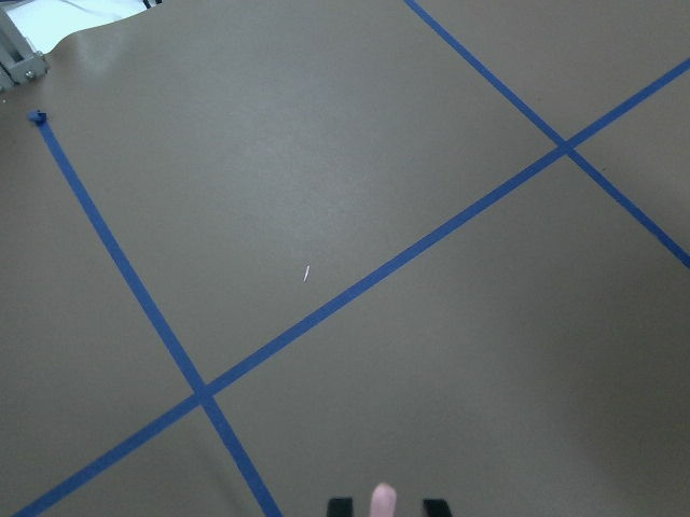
(1) How far into the scene is the spot at (177, 53), counting from the camera?
Solution: From the look of it, the spot at (177, 53) is 525 mm from the camera.
(2) Is the spot at (122, 91) nearer to the point the photo was taken from than the spot at (132, 433)? Write 1 for yes and 0 for no.
Solution: 0
(3) How far are the spot at (177, 53) and the spot at (535, 128) from each other?
Solution: Between the spot at (177, 53) and the spot at (535, 128), the distance is 374 mm.
